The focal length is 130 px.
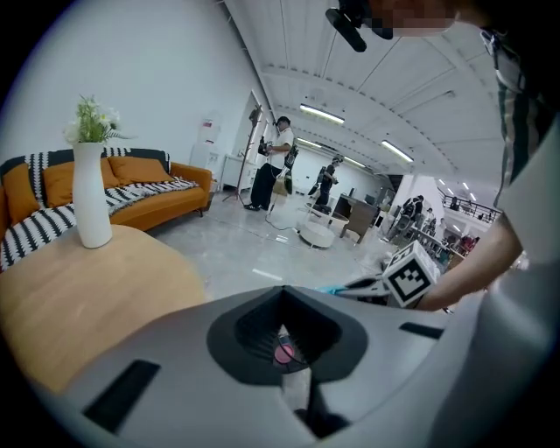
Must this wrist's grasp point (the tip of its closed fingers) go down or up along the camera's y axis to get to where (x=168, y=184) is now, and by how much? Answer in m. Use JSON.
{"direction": "up", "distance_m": 0.385}

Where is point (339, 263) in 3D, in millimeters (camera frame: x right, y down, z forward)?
(666, 458, 1392)

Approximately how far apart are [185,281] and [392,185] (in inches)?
286.93

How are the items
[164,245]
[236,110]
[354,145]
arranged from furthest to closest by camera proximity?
[354,145] → [236,110] → [164,245]

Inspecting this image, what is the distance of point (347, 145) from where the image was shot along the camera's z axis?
452.8 cm

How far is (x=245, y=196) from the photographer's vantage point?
2888 mm

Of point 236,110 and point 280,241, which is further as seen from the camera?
point 236,110

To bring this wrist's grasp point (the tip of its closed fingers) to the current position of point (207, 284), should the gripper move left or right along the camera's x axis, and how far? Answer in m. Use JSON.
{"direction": "left", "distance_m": 0.435}

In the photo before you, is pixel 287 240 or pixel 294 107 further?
pixel 294 107

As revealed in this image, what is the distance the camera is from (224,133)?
201.5cm

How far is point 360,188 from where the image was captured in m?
5.097

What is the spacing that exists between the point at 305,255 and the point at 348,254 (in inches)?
31.21

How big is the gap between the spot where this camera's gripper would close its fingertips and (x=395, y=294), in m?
0.184

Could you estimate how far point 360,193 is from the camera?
515.9 cm

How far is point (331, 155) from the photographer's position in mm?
4789

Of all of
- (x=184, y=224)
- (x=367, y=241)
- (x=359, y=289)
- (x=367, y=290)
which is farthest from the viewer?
(x=367, y=241)

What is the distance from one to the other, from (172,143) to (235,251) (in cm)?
145.1

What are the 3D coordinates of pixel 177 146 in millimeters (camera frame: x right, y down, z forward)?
(-1238, -926, 1205)

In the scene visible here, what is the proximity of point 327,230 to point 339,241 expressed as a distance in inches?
18.62

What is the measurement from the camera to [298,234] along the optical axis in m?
1.828

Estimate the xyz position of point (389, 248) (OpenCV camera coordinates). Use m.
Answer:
(2.855, 0.641, 2.837)

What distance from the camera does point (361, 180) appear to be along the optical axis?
197.41 inches

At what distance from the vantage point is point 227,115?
1.834 meters

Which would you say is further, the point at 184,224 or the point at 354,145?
the point at 354,145

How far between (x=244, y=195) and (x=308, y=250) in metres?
2.059

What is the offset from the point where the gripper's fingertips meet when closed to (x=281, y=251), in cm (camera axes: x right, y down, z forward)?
(0.0, 22.4, 117.3)

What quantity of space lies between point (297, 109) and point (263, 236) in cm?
419.6
